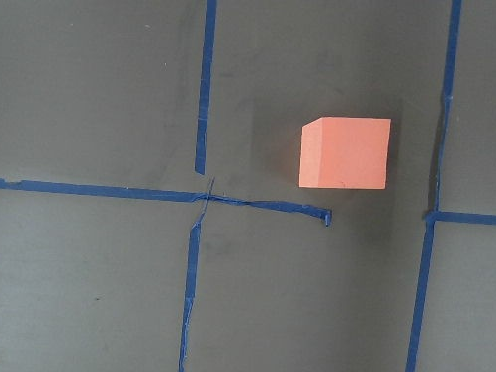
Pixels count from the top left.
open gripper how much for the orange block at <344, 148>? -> 0.076 meters
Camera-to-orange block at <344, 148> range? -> 0.394 meters
